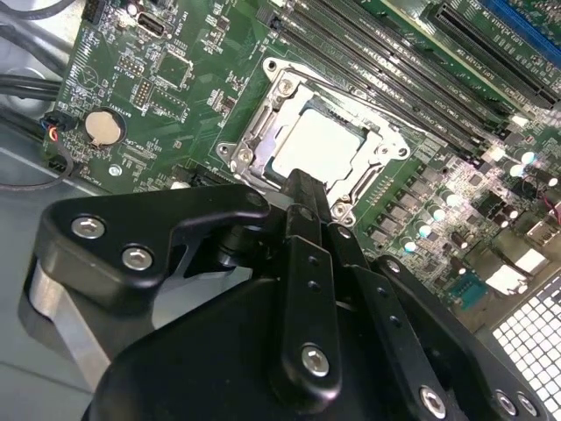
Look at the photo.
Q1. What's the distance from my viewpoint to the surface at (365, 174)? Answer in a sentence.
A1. The distance between the lens and the surface at (365, 174) is 0.217 m.

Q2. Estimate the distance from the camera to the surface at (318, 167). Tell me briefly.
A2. The surface at (318, 167) sits 0.212 m from the camera.

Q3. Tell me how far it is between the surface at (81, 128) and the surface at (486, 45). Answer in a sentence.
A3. The vector from the surface at (81, 128) to the surface at (486, 45) has a length of 0.234 m.

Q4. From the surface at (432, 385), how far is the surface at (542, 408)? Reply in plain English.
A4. Straight-line distance, the surface at (432, 385) to the surface at (542, 408): 0.034 m.

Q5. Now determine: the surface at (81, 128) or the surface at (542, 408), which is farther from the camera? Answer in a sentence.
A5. Of the surface at (81, 128) and the surface at (542, 408), the camera is farther from the surface at (81, 128).

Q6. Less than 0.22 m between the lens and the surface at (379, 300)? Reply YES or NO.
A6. YES.

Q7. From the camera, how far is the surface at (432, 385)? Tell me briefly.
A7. The depth at the surface at (432, 385) is 0.069 m.

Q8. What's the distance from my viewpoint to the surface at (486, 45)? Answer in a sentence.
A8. The z-distance from the camera to the surface at (486, 45) is 0.184 m.

